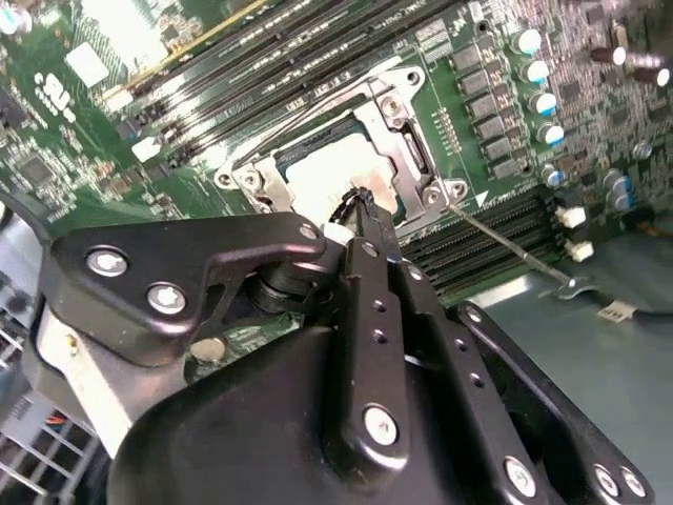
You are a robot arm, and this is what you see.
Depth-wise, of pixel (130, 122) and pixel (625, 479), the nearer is pixel (625, 479).
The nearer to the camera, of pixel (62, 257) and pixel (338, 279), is pixel (62, 257).
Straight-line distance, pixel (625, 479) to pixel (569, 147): 150 mm.
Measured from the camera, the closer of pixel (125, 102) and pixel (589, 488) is pixel (589, 488).
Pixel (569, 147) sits 190 mm from the camera.
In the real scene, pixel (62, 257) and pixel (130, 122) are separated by 113 mm, point to point.
